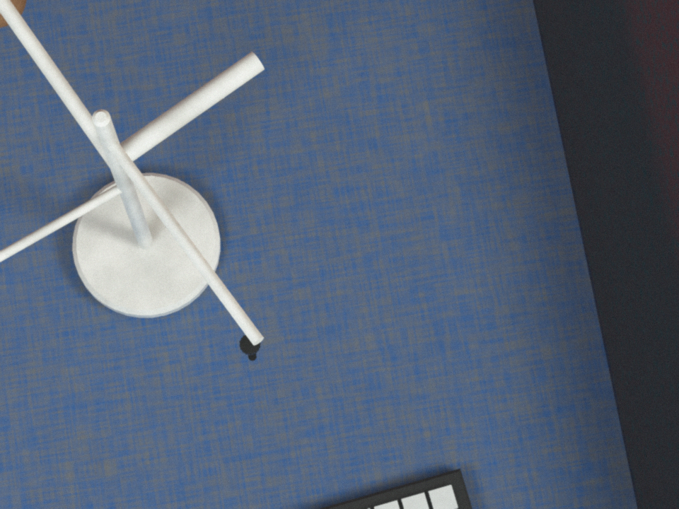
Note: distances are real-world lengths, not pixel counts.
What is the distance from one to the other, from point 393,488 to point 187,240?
0.985 feet

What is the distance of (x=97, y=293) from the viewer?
143.1 cm

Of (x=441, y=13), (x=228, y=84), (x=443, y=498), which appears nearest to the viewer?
(x=228, y=84)

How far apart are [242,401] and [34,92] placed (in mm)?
270

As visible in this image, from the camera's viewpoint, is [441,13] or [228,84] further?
[441,13]

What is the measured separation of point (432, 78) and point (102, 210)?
253 millimetres

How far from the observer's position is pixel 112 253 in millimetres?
1437

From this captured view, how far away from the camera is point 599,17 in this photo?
170.5 centimetres

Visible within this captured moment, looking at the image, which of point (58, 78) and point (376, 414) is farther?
point (376, 414)

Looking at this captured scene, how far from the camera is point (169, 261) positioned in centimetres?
143.6

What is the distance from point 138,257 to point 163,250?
0.02 metres

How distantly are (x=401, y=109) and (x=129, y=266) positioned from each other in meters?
0.22

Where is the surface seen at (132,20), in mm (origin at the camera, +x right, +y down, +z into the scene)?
(-149, -169, 1494)

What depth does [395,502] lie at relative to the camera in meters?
1.39

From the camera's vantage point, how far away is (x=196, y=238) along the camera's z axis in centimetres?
144.0

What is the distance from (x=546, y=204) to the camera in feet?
4.79

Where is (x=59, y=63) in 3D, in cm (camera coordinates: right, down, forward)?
(-20.0, -13.7, 148.6)

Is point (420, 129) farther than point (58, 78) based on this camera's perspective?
Yes

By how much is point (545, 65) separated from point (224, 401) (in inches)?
13.12

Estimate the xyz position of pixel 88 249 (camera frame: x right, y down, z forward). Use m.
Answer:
(-0.174, -0.003, 1.438)

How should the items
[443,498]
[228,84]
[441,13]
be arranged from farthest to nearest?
[441,13] → [443,498] → [228,84]

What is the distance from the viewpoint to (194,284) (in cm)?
143.2

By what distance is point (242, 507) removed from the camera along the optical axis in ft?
4.62
